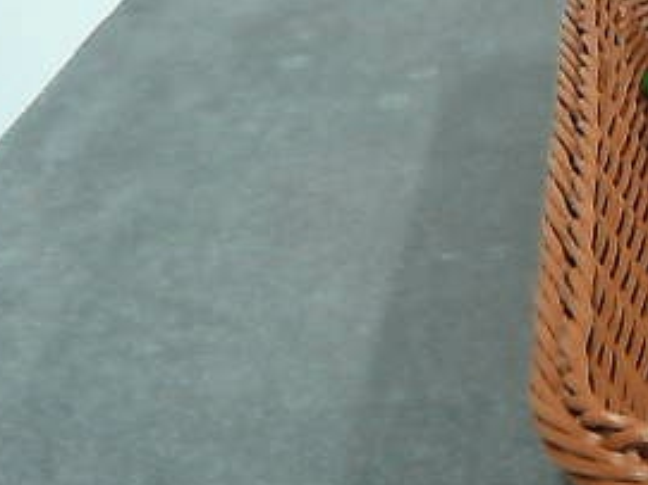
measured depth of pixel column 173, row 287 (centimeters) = 39.4
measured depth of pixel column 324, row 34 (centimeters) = 57.3
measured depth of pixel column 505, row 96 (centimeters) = 46.5
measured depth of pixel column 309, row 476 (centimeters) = 29.7
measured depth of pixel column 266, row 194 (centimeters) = 43.6
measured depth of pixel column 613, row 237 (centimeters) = 27.1
